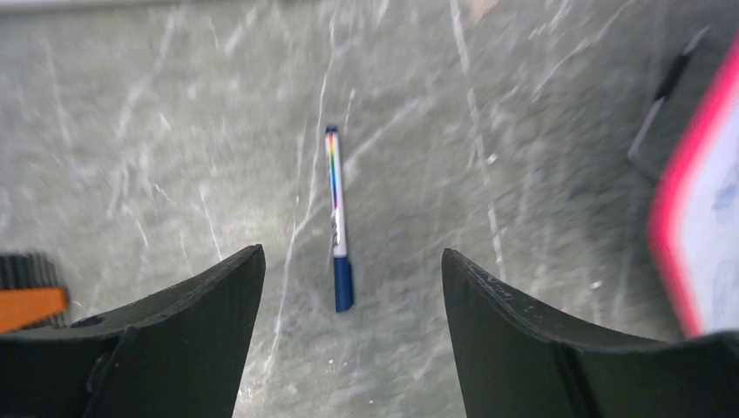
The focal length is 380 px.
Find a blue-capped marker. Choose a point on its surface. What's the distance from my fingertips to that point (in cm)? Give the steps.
Where the fingertips would meet: pixel (353, 255), depth ≈ 14.9 cm
Blue-capped marker: pixel (336, 219), depth ≈ 29.3 cm
Ahead = object depth - fingertip depth = 29.3 - 14.9 = 14.4 cm
Right of the fingertips ≈ -1.9 cm
Down from the fingertips ≈ -1.1 cm
Distance = sqrt(ahead^2 + right^2 + down^2) = sqrt(14.4^2 + (-1.9)^2 + (-1.1)^2) = 14.6 cm
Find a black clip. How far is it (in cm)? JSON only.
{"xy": [673, 77], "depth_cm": 35.2}
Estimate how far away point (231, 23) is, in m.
0.292
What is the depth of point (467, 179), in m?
0.312
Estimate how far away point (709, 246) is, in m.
0.178
